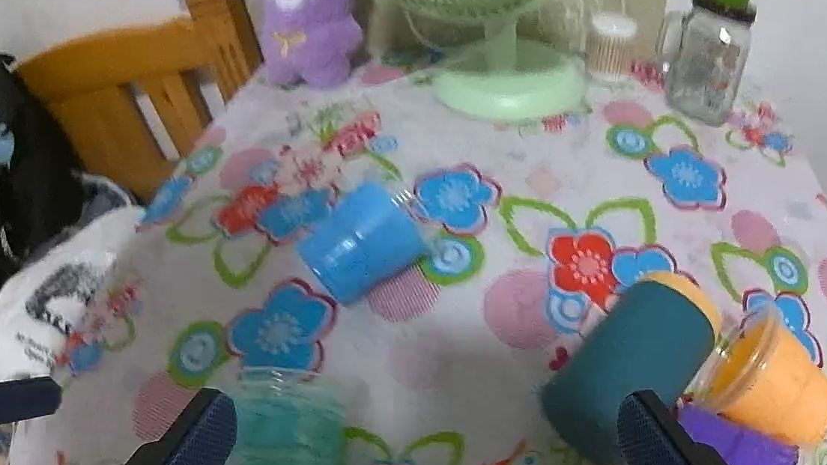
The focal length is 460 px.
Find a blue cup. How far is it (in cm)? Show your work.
Location: (368, 238)
Endpoints: (313, 273), (409, 209)
Span in pixels = √((409 − 313)² + (273 − 209)²) = 115 px
Physical span ≈ 7.4 cm
Distance from the camera = focal length × physical span / span in pixels = 460 × 7.4 / 115 = 29.6 cm
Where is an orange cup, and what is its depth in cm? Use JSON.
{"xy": [759, 377], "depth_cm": 19.0}
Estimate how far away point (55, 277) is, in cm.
49.9
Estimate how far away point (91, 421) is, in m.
0.277
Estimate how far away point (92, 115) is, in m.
0.702
